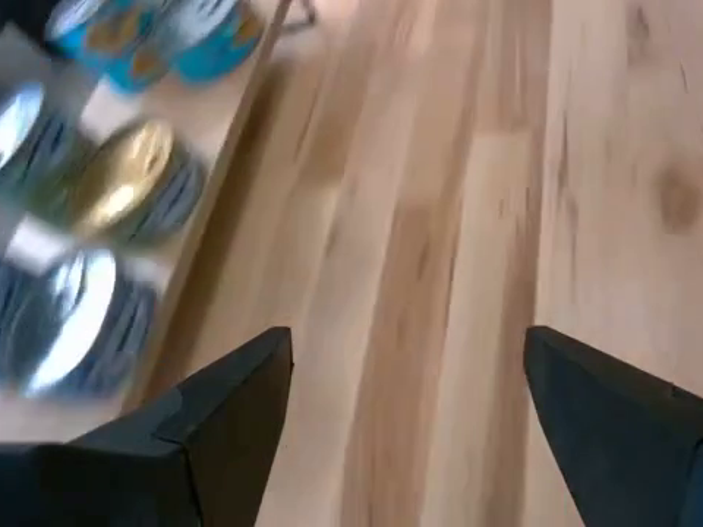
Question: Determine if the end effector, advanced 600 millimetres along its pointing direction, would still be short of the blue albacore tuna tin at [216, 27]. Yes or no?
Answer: no

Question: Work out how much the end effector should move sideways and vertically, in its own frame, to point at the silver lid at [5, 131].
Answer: left: 262 millimetres, up: 34 millimetres

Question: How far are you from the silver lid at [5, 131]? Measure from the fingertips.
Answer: 355 millimetres

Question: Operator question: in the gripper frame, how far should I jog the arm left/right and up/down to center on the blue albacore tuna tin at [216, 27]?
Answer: left: 122 millimetres, up: 102 millimetres

